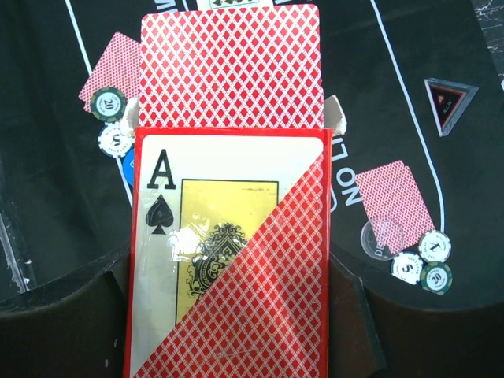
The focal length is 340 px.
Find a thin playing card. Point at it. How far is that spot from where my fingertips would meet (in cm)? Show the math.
Where the fingertips would meet: at (229, 236), depth ≈ 14.9 cm
Thin playing card: at (231, 75), depth ≈ 11.4 cm
Ahead = object depth - fingertip depth = 11.4 - 14.9 = -3.5 cm
Right of the fingertips ≈ 0.1 cm
Down from the fingertips ≈ -5.8 cm
Total distance = √(ahead² + right² + down²) = √((-3.5)² + 0.1² + (-5.8)²) = 6.8 cm
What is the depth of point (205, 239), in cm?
10.7
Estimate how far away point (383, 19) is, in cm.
41.0
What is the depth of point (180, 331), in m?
0.104
